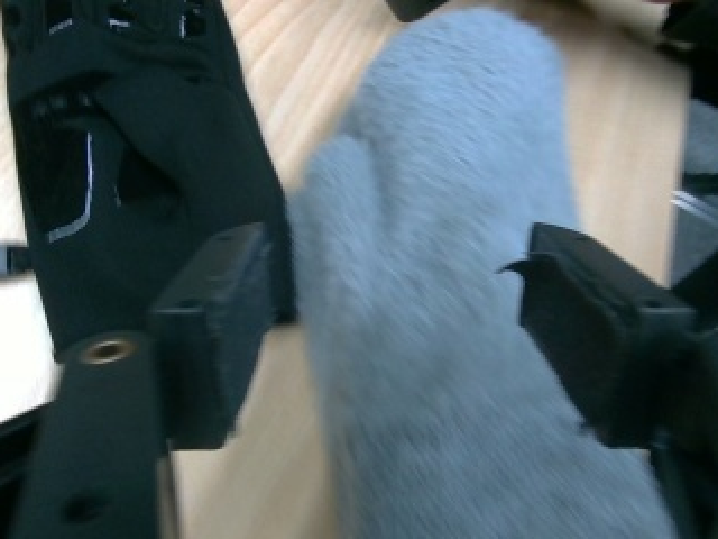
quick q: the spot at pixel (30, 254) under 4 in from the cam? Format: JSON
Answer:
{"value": false}
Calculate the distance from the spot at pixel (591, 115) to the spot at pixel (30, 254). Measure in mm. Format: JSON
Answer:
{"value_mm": 288}
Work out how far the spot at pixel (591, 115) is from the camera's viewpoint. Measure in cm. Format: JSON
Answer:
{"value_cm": 28}
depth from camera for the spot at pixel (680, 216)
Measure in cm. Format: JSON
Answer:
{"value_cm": 126}
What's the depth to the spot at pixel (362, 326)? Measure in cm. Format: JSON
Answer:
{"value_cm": 17}
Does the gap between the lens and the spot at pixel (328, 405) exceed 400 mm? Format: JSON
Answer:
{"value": false}
